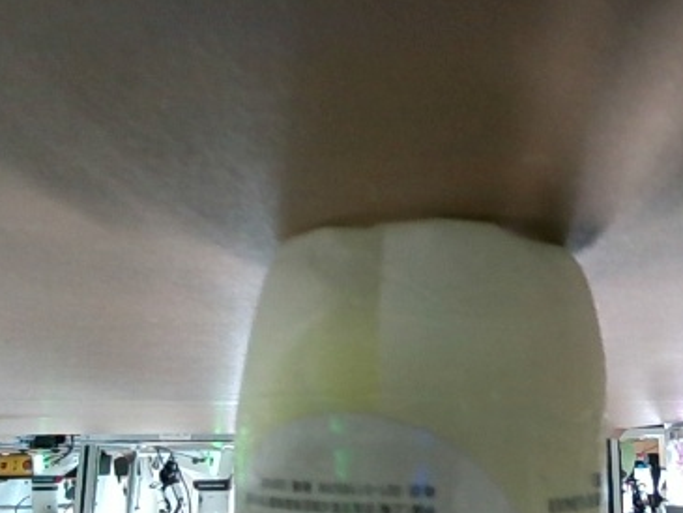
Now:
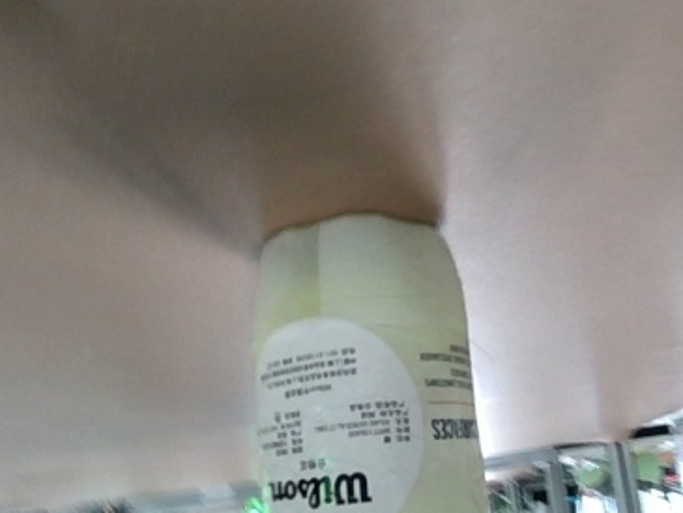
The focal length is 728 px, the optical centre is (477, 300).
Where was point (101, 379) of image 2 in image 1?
[22, 357]
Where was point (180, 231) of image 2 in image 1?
[128, 212]
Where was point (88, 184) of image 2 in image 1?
out of view
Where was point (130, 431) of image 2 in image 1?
[69, 395]
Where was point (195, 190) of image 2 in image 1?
[159, 148]
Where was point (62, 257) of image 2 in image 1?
out of view
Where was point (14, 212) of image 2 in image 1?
out of view
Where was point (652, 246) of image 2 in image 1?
out of view
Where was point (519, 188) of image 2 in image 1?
out of view
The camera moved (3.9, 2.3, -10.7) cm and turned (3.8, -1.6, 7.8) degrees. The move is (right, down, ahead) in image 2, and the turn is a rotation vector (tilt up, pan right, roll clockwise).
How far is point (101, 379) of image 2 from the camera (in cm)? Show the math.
Same point in image 1: (22, 357)
Lens distortion: small
With the camera's turn undone = (22, 357) rotated by (-3.8, 1.6, -7.8) degrees = (60, 464)
Shift in y = 464 − 379 = 85 px
Pixels from centre = 464 − 300 = 164 px
Depth = (focal length × move down − pixels from centre × move ahead) ÷ shift = (728 × 2.3 − 164 × (-10.7)) ÷ 85 = (1674.4 − (-1754.8)) ÷ 85 = 3429.2 ÷ 85 = 40.3 cm
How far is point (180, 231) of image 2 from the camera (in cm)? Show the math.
Same point in image 1: (128, 212)
Lens distortion: small
With the camera's turn undone = (128, 212) rotated by (-3.8, 1.6, -7.8) degrees = (149, 307)
Shift in y = 307 − 231 = 76 px
Pixels from centre = 307 − 300 = 7 px
Depth = (focal length × move down − pixels from centre × move ahead) ÷ shift = (728 × 2.3 − 7 × (-10.7)) ÷ 76 = (1674.4 − (-74.9)) ÷ 76 = 1749.3 ÷ 76 = 23.0 cm
